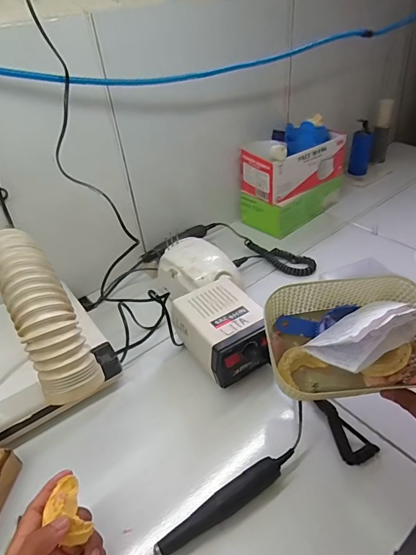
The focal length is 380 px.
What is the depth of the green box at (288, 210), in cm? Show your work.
Edges: (240, 215), (337, 200)
True span ~ 21.5 cm
Apparent span = sqrt((337 - 240)**2 + (215 - 200)**2) = 98 px
Depth = focal length * true span / apparent span = 380 * 21.5 / 98 = 83.4 cm
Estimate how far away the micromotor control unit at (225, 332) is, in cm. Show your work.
Edges: (198, 287), (250, 372)
True span ~ 14.1 cm
Apparent span = sqrt((250 - 198)**2 + (372 - 287)**2) = 100 px
Depth = focal length * true span / apparent span = 380 * 14.1 / 100 = 53.6 cm
